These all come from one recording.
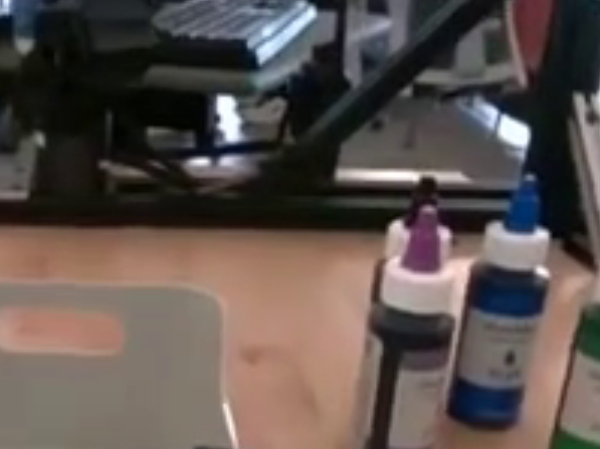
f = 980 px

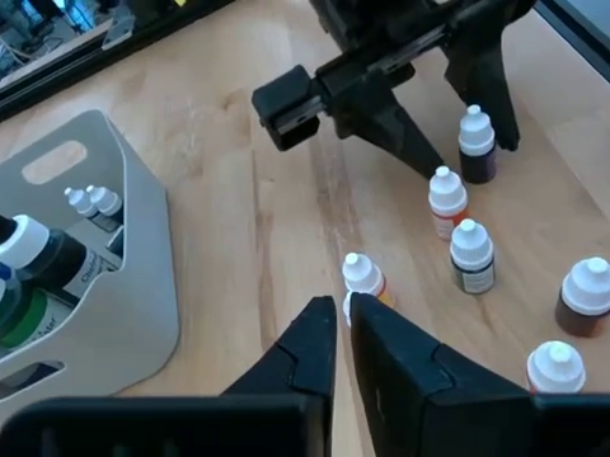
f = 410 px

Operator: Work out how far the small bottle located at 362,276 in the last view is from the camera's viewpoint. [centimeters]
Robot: 18.9 centimetres
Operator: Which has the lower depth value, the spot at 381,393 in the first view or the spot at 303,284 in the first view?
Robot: the spot at 381,393 in the first view
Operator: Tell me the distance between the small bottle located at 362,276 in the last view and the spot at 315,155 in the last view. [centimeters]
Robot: 14.4 centimetres
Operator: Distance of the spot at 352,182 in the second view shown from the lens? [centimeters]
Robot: 28.0 centimetres
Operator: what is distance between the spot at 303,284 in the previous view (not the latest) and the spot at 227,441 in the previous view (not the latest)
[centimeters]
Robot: 30.8 centimetres
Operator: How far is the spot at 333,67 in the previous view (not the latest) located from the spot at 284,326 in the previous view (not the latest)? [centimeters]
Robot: 33.9 centimetres
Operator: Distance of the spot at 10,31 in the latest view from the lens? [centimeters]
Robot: 398.0 centimetres
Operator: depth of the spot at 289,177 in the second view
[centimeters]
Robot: 30.8 centimetres
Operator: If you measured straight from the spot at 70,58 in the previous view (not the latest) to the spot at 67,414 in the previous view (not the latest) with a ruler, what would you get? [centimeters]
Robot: 34.6 centimetres
